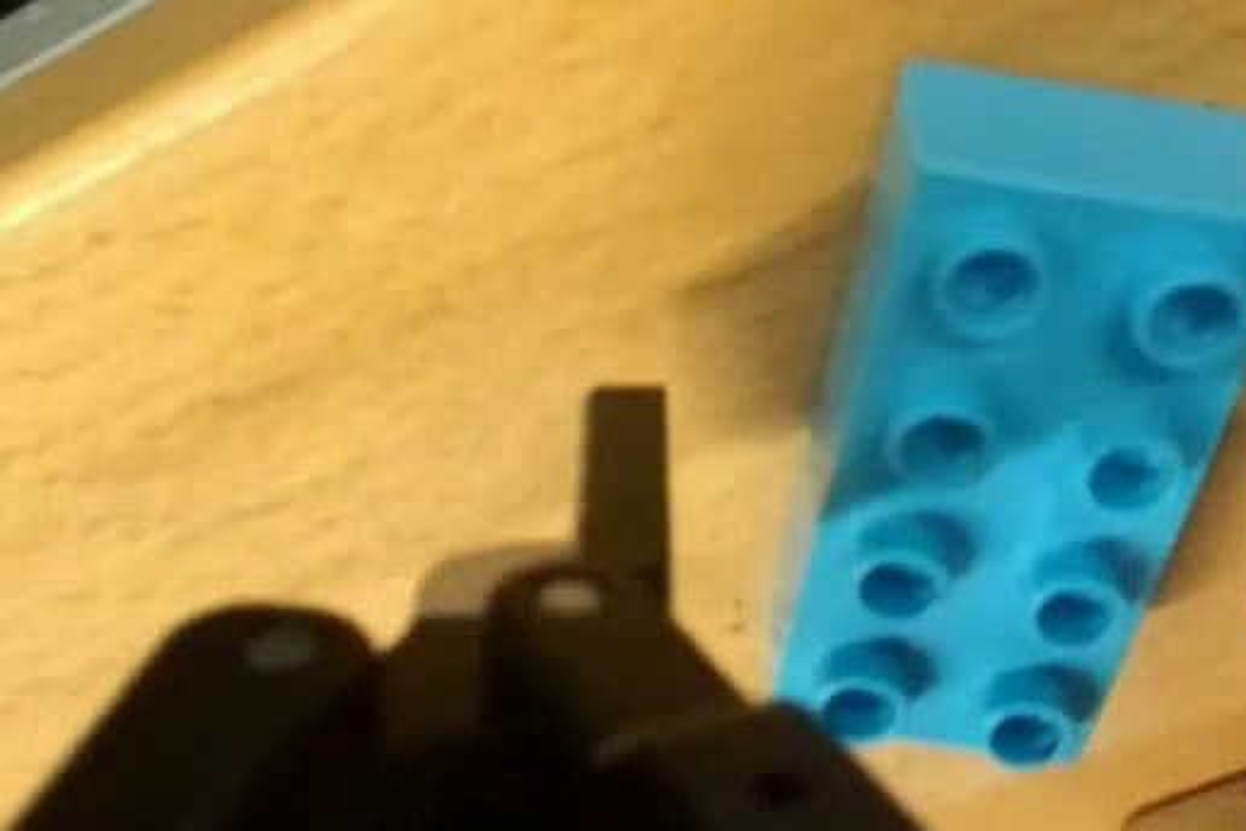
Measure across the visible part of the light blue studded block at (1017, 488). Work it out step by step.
True size ≈ 6.8 cm
Edges: (950, 749), (1120, 92)
Apparent size = √((1120 - 950)² + (749 - 92)²) = 679 px
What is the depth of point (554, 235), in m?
0.17
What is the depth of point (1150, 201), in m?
0.14
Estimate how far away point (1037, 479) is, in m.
0.16
